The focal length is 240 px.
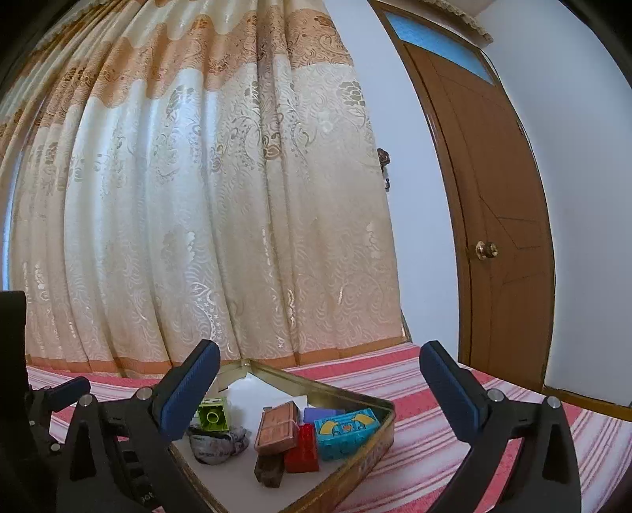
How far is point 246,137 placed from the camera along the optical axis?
41.9 centimetres

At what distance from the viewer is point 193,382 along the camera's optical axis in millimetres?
79

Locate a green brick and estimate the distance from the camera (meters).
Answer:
[213,414], 0.214 meters

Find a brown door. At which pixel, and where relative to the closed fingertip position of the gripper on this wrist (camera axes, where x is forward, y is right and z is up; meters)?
(502,237), offset (0.578, 0.680, 0.165)

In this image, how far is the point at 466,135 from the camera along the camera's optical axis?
2.255 ft

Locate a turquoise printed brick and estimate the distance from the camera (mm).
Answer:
[348, 432], 197 mm

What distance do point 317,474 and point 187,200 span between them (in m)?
0.473

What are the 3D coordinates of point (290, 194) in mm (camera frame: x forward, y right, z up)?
(433, -52, 144)

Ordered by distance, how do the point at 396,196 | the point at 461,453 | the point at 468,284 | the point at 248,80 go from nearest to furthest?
the point at 461,453, the point at 248,80, the point at 396,196, the point at 468,284

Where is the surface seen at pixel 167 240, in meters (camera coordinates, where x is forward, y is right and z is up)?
(0.405, -0.294, 0.062)

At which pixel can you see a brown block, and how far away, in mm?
[277, 428], 207 mm

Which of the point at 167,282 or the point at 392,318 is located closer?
the point at 167,282

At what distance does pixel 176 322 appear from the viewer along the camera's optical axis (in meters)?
0.418

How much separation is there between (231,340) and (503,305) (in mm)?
892

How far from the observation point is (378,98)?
607 millimetres

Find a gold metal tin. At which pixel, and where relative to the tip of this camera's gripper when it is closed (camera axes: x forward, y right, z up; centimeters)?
(367,466), offset (3.7, 4.4, -14.1)

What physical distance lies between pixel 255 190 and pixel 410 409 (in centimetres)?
44.7

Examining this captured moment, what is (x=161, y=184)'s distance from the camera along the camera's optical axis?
0.399 meters

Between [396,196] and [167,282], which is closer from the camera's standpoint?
[167,282]

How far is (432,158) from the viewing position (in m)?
0.642

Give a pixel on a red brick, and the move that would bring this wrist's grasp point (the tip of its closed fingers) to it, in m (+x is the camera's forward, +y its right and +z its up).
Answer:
(302,450), offset (0.059, -0.016, -0.135)

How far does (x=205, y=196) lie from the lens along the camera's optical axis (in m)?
0.418

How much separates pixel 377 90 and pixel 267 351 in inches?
32.10
